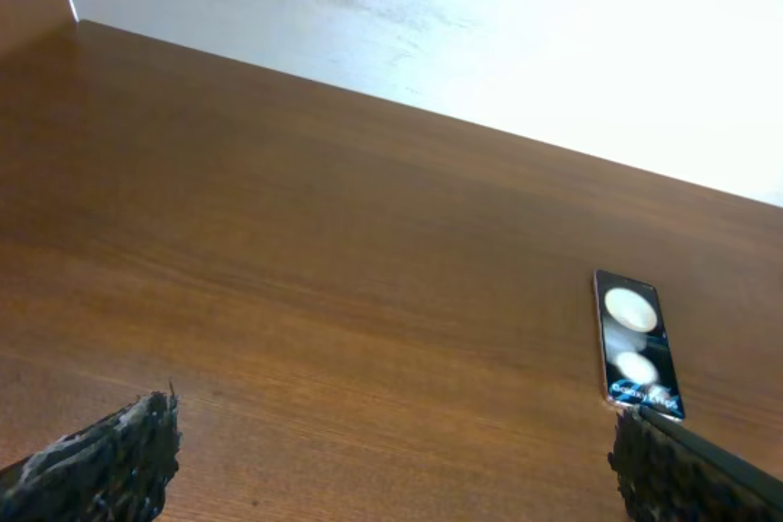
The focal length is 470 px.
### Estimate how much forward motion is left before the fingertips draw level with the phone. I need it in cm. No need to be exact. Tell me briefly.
Roughly 26 cm ahead of the tips.

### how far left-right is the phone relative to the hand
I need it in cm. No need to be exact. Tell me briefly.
For the phone: 21 cm to the right.

